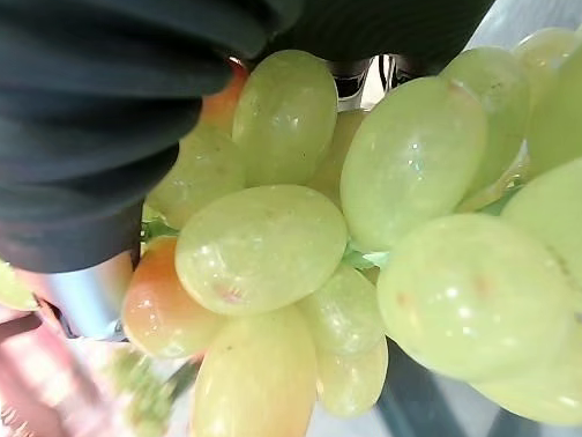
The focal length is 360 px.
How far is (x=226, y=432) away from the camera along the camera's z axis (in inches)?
2.69

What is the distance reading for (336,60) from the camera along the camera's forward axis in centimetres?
8.9

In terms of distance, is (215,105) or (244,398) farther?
(215,105)

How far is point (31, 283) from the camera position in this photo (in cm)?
7.2

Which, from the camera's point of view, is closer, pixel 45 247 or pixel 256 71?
pixel 45 247

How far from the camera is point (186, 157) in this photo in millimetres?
87

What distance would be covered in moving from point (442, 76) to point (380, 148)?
0.023 metres

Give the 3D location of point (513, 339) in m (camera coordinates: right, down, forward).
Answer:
(0.038, 0.021, 0.061)

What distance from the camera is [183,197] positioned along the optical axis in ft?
0.287

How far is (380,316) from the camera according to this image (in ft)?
0.270

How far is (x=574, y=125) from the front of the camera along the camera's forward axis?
7.9 centimetres

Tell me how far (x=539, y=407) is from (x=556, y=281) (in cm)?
2.8

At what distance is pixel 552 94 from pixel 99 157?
9.3cm

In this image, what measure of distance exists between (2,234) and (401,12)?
80 mm

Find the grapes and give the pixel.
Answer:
(407, 235)

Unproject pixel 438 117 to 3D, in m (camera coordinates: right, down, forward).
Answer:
(0.029, -0.020, 0.074)

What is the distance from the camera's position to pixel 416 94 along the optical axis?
77 mm
